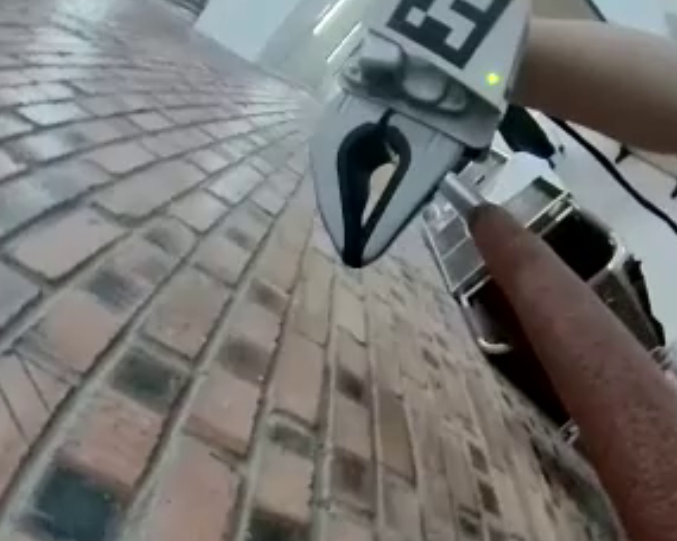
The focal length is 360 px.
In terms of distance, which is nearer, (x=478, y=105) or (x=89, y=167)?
(x=478, y=105)

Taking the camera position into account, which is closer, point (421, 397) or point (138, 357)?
point (138, 357)

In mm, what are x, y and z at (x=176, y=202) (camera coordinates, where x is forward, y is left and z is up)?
(428, 192, 89)

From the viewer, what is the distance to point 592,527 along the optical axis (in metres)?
0.617

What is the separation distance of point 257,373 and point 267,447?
72 mm

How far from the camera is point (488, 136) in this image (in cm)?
22.8

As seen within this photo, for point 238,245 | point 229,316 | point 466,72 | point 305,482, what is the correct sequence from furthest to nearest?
point 238,245
point 229,316
point 305,482
point 466,72

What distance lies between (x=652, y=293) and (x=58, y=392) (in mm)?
2363

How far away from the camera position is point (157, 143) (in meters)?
0.529

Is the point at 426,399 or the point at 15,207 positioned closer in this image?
the point at 15,207

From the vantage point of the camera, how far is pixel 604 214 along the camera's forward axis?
2.297m

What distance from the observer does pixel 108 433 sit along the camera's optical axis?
0.170 metres

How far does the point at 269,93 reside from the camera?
193.9 cm

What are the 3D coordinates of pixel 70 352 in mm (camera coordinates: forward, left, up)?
(194, 172, -42)

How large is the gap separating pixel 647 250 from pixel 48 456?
102.35 inches

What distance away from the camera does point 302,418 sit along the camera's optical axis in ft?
0.939

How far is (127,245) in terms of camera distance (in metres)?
0.311

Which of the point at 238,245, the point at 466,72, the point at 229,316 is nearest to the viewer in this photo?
the point at 466,72

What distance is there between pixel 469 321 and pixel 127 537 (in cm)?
100.9

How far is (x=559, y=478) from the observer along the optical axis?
26.21 inches

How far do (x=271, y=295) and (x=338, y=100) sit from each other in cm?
22.6

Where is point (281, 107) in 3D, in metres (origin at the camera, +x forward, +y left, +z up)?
(1.747, 0.260, 0.785)

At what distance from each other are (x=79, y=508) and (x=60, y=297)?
15.3 centimetres
